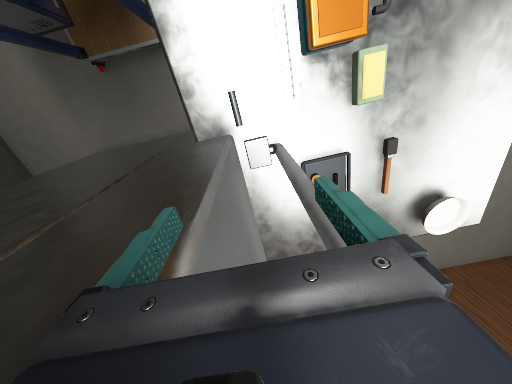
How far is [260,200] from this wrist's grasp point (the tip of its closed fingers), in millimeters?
590

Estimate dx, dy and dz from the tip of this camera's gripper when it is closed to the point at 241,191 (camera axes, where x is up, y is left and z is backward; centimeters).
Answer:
(1.0, 3.2, -37.5)

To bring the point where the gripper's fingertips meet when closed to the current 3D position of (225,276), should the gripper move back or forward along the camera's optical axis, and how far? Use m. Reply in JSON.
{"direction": "back", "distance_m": 0.090}

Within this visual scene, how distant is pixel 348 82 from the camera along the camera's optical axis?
0.57 metres

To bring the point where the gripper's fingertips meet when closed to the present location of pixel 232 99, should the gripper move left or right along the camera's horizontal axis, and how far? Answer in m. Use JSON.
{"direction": "left", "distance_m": 0.061}

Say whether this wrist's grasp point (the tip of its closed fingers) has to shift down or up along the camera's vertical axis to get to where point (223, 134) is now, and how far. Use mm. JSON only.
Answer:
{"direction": "up", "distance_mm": 198}

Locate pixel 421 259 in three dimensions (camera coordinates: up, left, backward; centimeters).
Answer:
(-2.4, -5.9, -6.8)

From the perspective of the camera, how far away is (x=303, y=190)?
326 mm

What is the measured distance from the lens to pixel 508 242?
212.8 cm

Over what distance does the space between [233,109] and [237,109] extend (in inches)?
0.48

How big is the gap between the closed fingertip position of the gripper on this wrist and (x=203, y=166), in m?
0.23

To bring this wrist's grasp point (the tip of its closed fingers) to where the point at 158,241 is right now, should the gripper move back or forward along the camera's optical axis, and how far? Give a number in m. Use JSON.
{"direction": "back", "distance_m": 0.032}

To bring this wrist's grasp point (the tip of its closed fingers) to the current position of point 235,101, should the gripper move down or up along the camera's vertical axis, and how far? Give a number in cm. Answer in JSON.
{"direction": "up", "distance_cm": 27.8}

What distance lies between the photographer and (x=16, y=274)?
0.17 meters

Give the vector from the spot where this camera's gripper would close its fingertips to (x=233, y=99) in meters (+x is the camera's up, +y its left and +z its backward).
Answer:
(0.282, 0.058, -0.407)

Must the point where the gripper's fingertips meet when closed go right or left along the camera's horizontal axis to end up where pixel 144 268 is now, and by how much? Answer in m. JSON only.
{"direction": "left", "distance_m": 0.052}

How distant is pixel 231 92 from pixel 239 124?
91 millimetres

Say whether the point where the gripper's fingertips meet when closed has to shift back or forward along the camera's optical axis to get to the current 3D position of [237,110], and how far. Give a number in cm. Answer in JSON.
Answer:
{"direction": "forward", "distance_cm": 42.2}

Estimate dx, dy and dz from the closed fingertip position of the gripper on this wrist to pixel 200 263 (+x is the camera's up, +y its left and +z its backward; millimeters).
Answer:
(-51, 38, -6)
